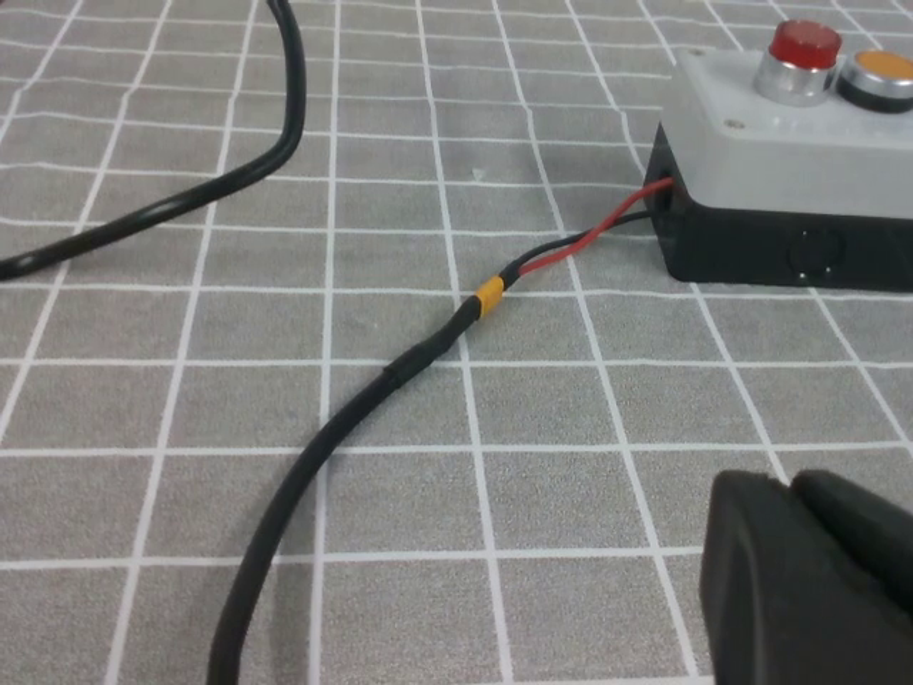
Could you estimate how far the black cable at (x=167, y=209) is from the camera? 29.8 cm
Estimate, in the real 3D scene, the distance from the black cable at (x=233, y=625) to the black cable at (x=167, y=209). 15.0 cm
